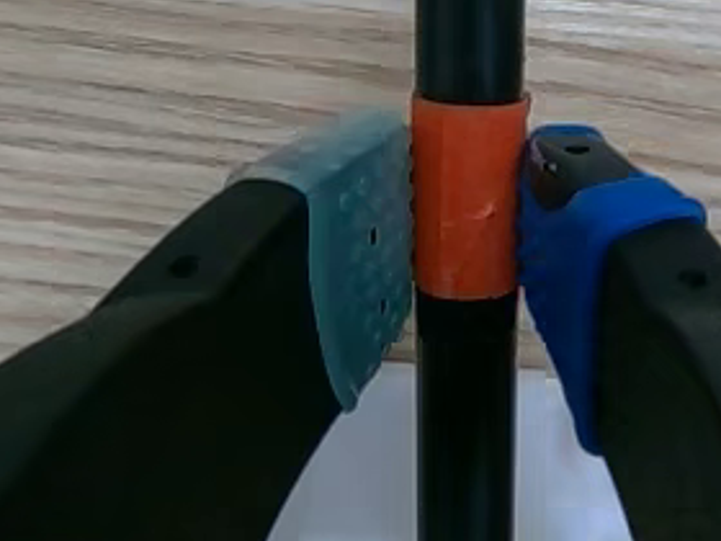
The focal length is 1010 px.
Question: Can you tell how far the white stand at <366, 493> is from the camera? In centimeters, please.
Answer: about 19.1 cm

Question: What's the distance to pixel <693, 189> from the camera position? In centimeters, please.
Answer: about 17.1 cm

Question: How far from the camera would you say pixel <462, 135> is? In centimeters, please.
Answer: about 10.5 cm

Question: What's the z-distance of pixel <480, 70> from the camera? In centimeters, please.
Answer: about 10.2 cm

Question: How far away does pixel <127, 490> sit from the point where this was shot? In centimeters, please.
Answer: about 7.8 cm

